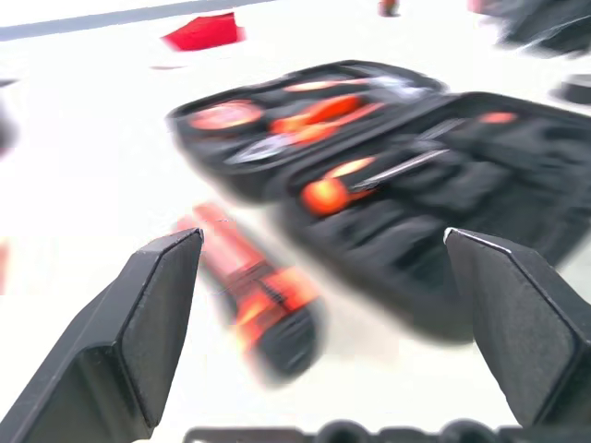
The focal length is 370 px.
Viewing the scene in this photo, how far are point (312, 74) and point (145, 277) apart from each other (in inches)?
14.51

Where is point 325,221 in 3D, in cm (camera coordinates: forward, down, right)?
(19.9, -0.1, 1.6)

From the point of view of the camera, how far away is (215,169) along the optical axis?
240mm

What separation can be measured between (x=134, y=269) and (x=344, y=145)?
0.204 metres

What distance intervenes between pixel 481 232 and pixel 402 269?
48 millimetres

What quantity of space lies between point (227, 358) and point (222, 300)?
0.029m

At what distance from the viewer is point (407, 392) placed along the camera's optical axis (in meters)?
0.145

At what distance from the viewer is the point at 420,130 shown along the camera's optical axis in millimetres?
286

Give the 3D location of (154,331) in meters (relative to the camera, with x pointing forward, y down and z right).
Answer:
(0.069, 0.020, -0.027)

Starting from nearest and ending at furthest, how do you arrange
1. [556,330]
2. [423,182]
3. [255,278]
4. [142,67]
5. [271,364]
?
[556,330] < [271,364] < [255,278] < [423,182] < [142,67]

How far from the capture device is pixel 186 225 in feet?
0.718

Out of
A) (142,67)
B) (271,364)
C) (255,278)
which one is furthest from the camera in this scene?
(142,67)

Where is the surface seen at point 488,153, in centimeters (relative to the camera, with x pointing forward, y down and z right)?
(26.1, -5.1, 13.8)

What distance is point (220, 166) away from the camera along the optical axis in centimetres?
24.0

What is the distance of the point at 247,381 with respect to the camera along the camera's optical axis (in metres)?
0.150

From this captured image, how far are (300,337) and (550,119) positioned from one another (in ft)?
0.912

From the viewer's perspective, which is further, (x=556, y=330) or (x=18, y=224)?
(x=18, y=224)

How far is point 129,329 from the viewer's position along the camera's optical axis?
0.201 feet

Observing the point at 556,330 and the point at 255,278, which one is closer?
the point at 556,330

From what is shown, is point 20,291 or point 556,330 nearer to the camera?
point 556,330

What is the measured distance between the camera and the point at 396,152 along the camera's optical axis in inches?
9.90

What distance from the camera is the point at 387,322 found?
17.2 centimetres
